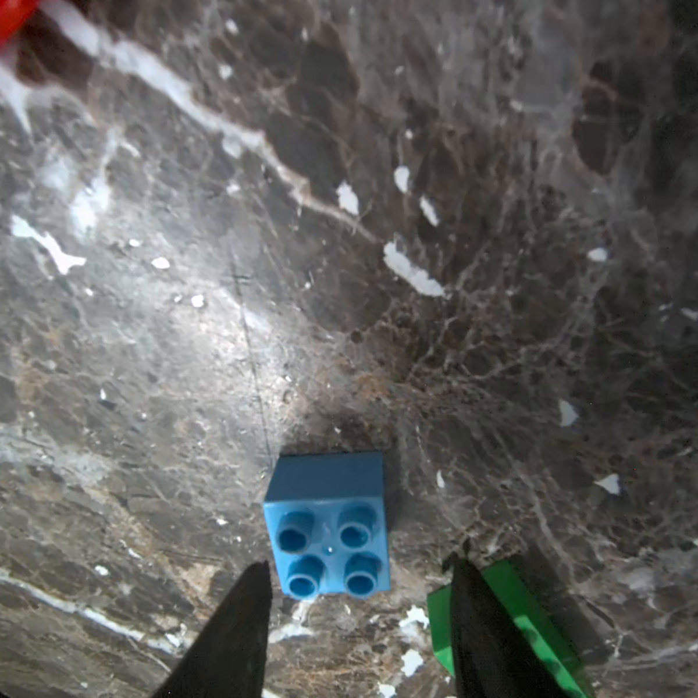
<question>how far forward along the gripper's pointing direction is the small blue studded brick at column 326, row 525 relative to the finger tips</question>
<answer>12 millimetres</answer>
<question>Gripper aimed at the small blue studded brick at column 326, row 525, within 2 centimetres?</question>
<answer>yes</answer>
